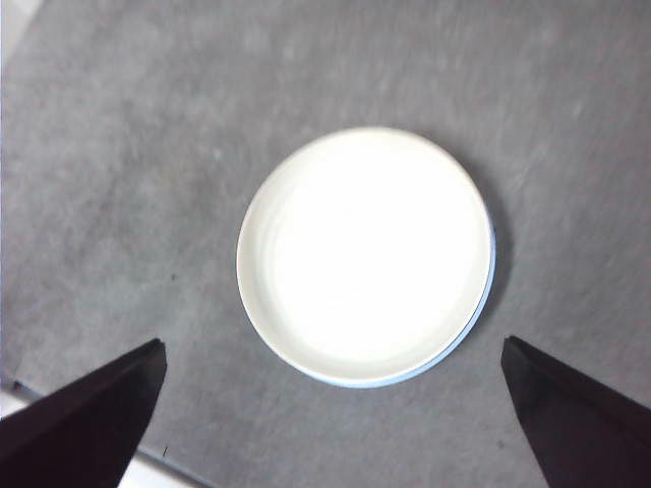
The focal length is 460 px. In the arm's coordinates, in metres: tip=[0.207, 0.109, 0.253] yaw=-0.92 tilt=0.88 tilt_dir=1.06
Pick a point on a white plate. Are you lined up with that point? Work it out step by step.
White plate: at (367, 243)
Spot straight below the gripper: (477, 410)
Error right in the image ≈ -0.070 m
Error up in the image ≈ 0.130 m
Image right, in the arm's axes = (cos(yaw), sin(yaw)) = (cos(-0.92), sin(-0.92)) = (0.606, -0.796)
Image up, in the arm's axes = (-sin(yaw), cos(yaw)) = (0.796, 0.606)
Move = error right · image right + error up · image up = -0.070 · (0.606, -0.796) + 0.130 · (0.796, 0.606) = (0.061, 0.135) m
Goal = tip + move = (0.207, 0.109) + (0.061, 0.135) = (0.268, 0.244) m
Distance to move = √(0.061² + 0.135²) = 0.148 m
Lined up (within 0.02 m)? 0.148 ≥ 0.02, so no
